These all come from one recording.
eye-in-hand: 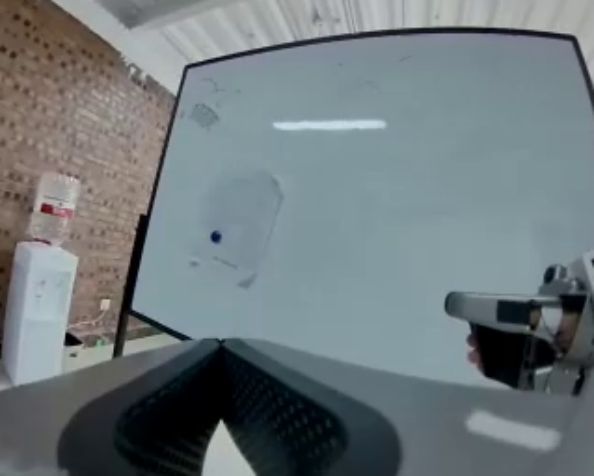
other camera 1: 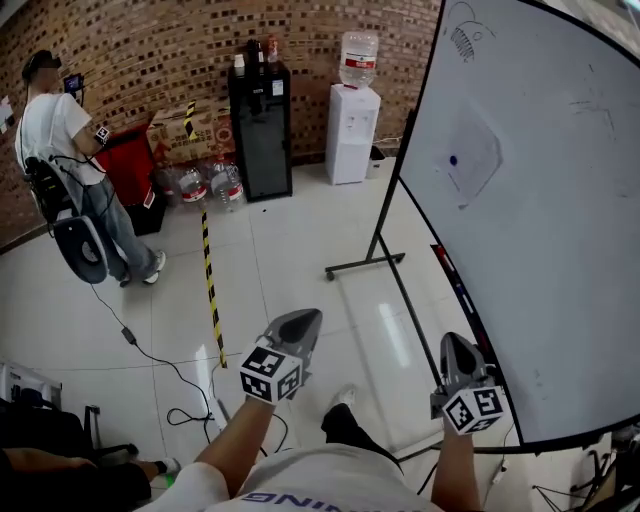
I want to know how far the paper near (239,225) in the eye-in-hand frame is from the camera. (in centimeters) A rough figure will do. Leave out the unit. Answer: 69
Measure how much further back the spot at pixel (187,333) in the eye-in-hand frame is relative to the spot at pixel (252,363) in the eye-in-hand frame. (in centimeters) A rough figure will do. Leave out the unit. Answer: 62
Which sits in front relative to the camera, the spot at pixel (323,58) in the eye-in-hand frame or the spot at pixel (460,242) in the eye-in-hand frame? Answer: spot at pixel (460,242) in the eye-in-hand frame
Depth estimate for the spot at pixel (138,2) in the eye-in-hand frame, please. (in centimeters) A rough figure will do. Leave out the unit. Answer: 142
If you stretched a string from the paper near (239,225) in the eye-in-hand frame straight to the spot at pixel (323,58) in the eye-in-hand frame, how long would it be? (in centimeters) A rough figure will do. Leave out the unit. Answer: 48
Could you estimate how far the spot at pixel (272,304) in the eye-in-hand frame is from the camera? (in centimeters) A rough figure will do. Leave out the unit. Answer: 65
